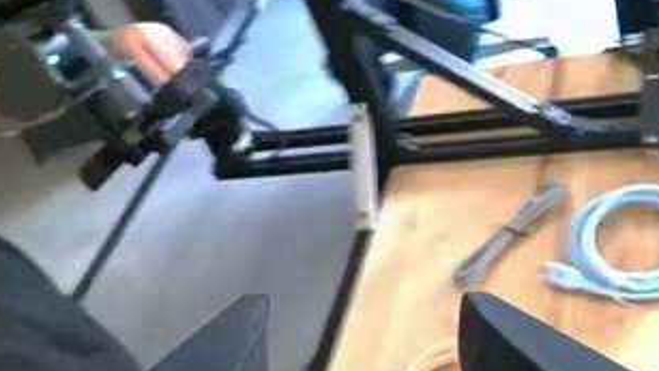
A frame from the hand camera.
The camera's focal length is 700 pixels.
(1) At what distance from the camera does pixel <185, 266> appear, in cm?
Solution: Looking through the camera, pixel <185, 266> is about 240.1 cm away.
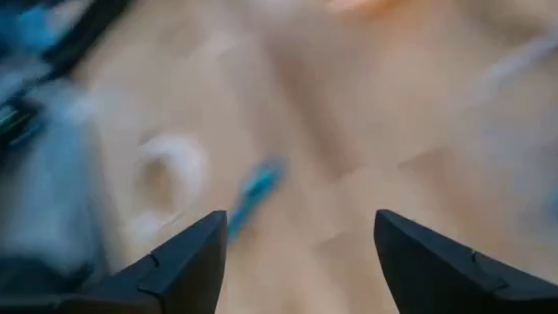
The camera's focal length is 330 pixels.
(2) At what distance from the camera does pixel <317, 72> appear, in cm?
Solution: Looking through the camera, pixel <317, 72> is about 38.1 cm away.
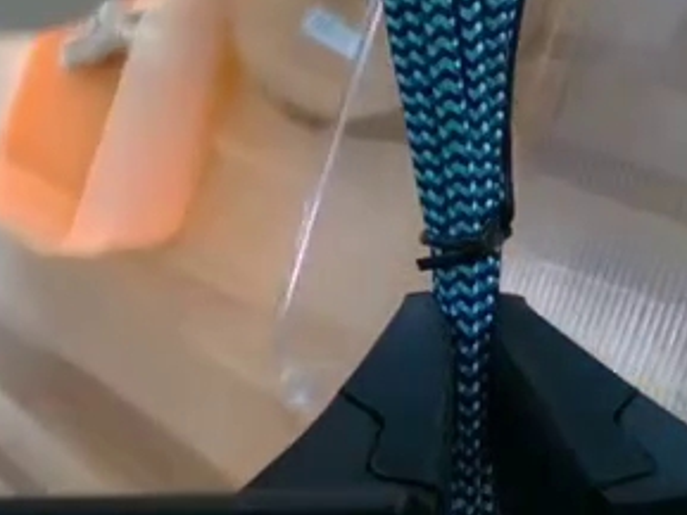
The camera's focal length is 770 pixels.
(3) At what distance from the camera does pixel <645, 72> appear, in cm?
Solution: Looking through the camera, pixel <645, 72> is about 27.2 cm away.
